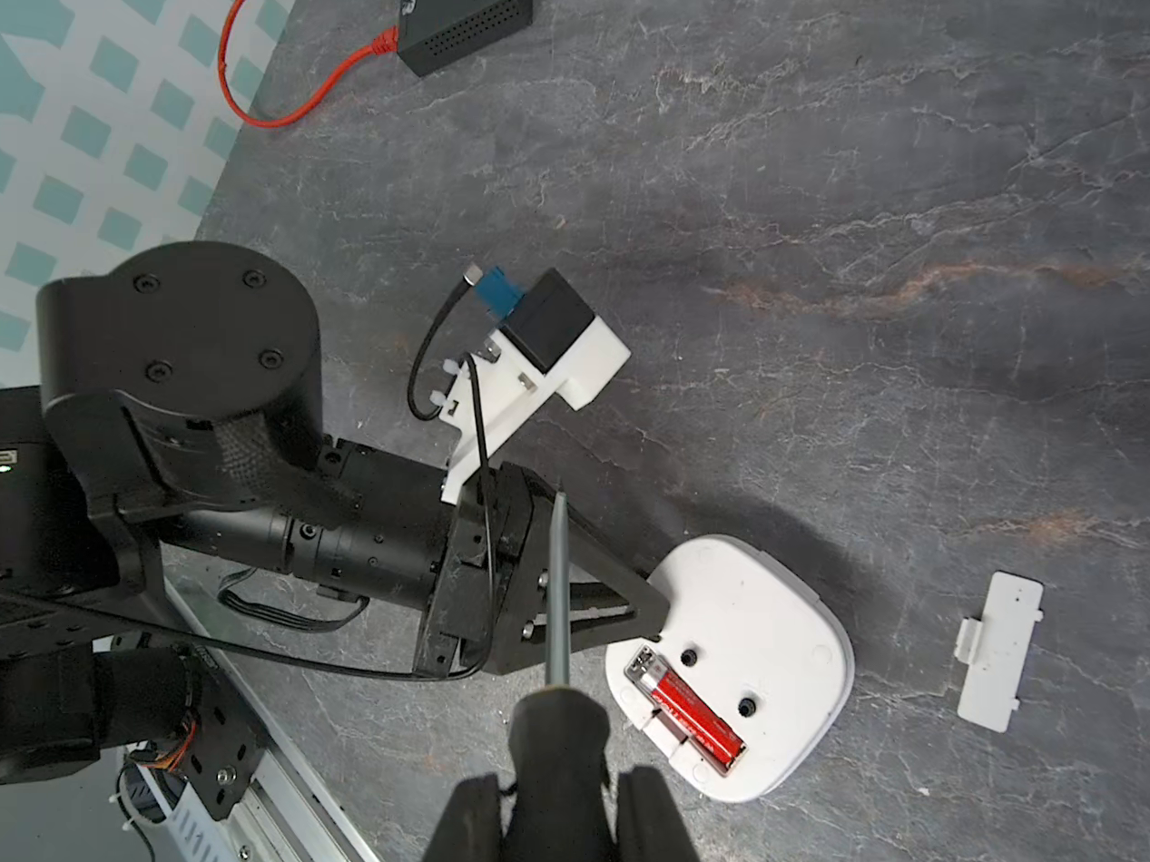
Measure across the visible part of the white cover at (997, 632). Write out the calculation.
Real size ≈ 5.9 cm
Edge pixels: (973, 723), (1014, 575)
Apparent size = √((1014 − 973)² + (723 − 575)²) = 154 px
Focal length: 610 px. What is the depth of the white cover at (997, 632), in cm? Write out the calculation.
Distance from the camera = focal length × real size / apparent size = 610 × 5.9 / 154 = 23.4 cm
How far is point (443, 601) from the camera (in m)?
0.224
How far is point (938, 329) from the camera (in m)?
0.279
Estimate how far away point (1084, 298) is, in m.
0.256
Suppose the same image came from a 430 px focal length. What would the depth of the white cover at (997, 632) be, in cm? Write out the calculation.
Distance from the camera = focal length × real size / apparent size = 430 × 5.9 / 154 = 16.5 cm
